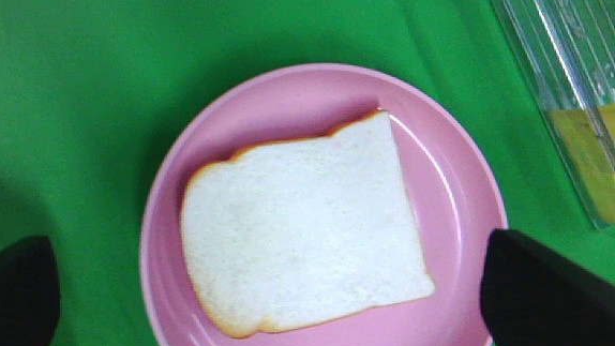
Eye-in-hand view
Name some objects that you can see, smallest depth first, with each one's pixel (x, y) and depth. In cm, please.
1. white bread slice: [293, 234], 28.9 cm
2. yellow food: [587, 154], 32.6 cm

